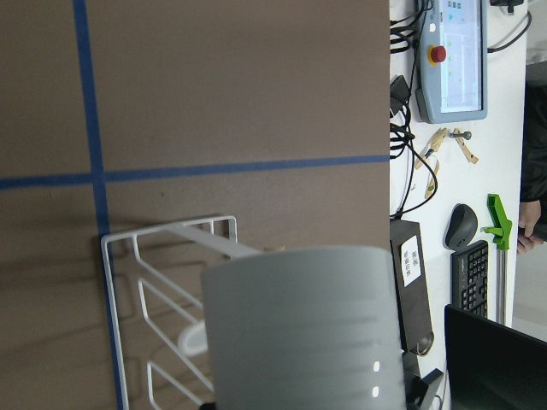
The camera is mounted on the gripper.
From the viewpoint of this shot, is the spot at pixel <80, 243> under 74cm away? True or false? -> True.
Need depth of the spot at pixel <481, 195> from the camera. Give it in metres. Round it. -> Around 0.95m.
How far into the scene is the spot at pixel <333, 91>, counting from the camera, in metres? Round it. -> Around 0.50m.
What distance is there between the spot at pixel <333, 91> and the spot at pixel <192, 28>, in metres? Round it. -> Around 0.19m.
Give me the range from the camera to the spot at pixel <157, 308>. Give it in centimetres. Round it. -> Around 39cm.
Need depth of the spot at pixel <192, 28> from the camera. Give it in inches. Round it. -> Around 15in.
